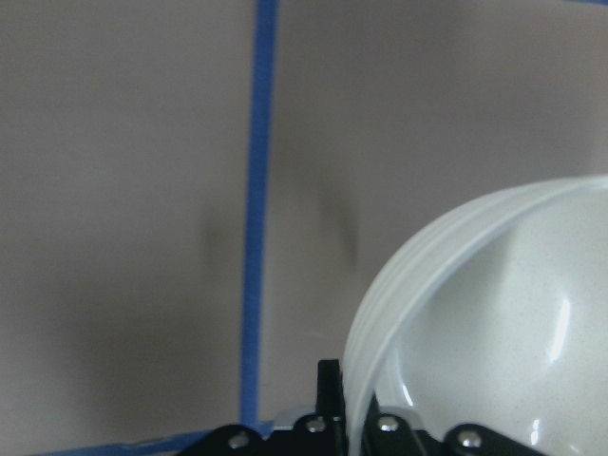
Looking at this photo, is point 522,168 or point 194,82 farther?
point 522,168

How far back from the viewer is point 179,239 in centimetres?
20.7

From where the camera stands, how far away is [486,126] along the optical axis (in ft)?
0.776

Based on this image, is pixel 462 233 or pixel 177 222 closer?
pixel 462 233

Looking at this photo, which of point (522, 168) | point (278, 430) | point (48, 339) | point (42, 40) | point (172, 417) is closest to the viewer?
point (278, 430)

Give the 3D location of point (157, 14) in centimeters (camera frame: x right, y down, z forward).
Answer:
(-6.3, -9.0, 18.5)

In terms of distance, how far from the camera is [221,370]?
0.227m

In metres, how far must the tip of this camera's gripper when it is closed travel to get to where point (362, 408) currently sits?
0.039

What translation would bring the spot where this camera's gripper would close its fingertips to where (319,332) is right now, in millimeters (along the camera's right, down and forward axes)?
(-5, -2, 77)

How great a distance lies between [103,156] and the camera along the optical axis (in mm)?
191

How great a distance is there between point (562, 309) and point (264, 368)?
0.473 ft

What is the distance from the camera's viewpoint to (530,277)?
179 mm

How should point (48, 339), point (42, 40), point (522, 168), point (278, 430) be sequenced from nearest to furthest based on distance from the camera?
point (278, 430) < point (42, 40) < point (48, 339) < point (522, 168)

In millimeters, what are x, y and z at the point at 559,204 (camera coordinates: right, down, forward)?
(89, -9, 155)

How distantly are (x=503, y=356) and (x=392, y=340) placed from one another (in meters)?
0.099

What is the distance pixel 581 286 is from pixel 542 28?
142 millimetres

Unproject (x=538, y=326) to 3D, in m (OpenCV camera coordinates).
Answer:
(0.099, 0.041, 0.188)

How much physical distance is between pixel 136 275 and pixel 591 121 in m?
0.262

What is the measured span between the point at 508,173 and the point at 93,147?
0.212m

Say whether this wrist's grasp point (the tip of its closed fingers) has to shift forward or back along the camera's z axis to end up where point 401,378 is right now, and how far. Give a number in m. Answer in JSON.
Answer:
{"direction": "forward", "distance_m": 0.032}

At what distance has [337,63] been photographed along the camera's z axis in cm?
20.9

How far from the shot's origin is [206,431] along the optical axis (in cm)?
23.2

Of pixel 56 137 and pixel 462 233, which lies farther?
pixel 56 137

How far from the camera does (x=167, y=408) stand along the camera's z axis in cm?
22.4

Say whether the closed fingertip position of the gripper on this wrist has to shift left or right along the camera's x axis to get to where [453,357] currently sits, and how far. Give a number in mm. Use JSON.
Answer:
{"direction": "right", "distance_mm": 52}

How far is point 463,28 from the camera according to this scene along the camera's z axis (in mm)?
221

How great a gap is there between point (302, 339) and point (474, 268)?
0.100 m
